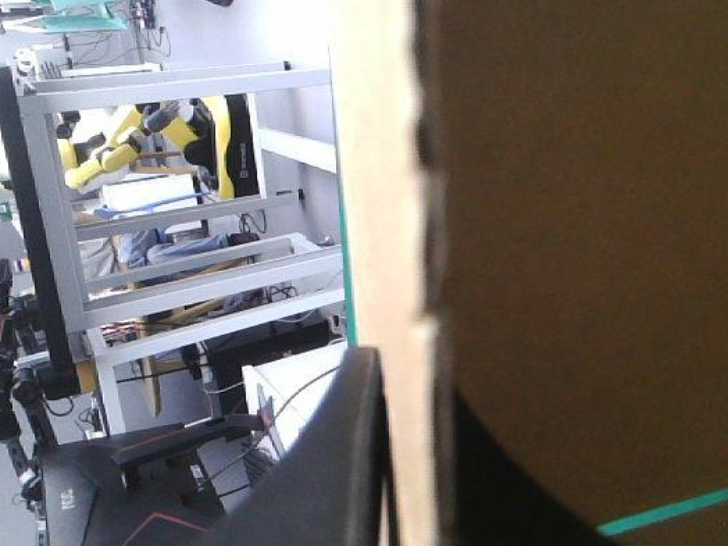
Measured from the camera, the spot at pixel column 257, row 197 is 3.2 meters away.
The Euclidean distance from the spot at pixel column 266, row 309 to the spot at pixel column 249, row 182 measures 1.4 meters.
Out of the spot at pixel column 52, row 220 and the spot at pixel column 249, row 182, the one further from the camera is the spot at pixel column 249, row 182.
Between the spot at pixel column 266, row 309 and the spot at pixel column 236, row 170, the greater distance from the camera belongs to the spot at pixel column 236, row 170.
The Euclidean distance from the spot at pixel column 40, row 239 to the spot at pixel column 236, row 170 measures 1.8 meters.
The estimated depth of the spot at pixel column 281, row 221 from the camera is 3.3 meters.
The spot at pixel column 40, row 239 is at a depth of 1.7 meters.
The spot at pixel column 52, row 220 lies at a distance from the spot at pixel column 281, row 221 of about 1.6 meters.
